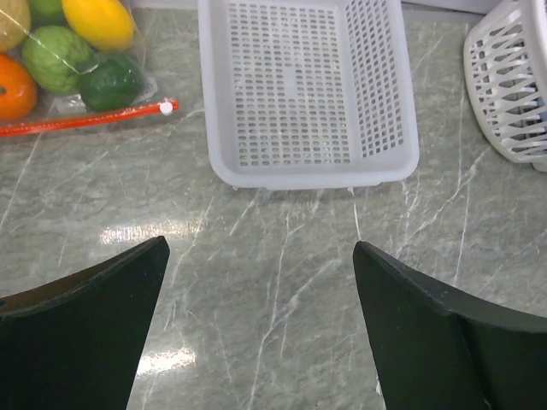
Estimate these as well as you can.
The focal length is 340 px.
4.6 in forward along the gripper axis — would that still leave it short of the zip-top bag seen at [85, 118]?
yes
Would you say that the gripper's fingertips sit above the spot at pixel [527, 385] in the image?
Yes.
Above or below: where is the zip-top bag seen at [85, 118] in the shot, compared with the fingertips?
In the shot, the zip-top bag seen at [85, 118] is above the fingertips.
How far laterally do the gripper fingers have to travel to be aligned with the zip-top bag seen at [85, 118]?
Something like 0.227 m to the left.
